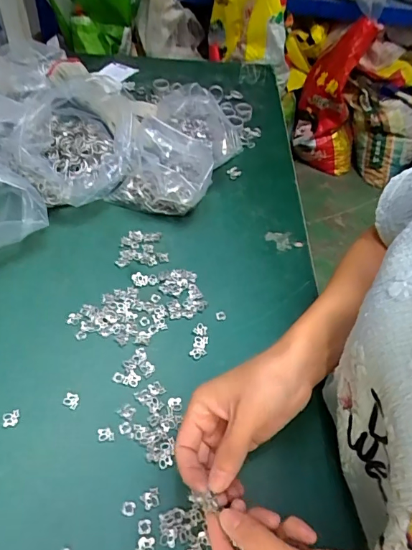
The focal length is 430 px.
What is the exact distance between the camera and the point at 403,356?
0.231 meters

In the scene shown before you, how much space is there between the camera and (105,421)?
37.9cm

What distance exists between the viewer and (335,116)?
1756 mm

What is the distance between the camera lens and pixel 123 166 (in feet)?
1.738

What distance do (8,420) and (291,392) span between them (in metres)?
0.243

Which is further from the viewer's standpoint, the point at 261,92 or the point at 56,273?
the point at 261,92

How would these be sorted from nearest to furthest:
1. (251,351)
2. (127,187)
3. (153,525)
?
(153,525) → (251,351) → (127,187)

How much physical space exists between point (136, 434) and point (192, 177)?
1.033ft

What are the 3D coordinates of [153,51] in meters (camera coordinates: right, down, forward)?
(-0.216, -0.914, 1.769)

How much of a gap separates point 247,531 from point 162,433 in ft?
0.419

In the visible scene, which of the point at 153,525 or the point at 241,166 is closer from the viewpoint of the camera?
the point at 153,525

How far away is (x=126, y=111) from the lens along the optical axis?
2.056 feet

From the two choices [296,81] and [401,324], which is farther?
[296,81]

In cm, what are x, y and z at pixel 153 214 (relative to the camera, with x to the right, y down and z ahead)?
(-6.7, -7.7, 54.7)

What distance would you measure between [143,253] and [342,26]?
1684mm

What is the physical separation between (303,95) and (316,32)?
0.224 metres

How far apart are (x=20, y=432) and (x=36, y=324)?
0.109m

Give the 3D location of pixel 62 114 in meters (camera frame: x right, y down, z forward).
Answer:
(-0.190, -0.212, 0.572)

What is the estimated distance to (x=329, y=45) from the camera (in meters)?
1.730

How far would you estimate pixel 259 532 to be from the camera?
26.6 cm

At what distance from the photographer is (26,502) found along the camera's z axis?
0.338 metres

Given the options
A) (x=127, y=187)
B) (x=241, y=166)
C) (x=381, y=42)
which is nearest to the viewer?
(x=127, y=187)

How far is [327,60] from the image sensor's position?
165.5 cm
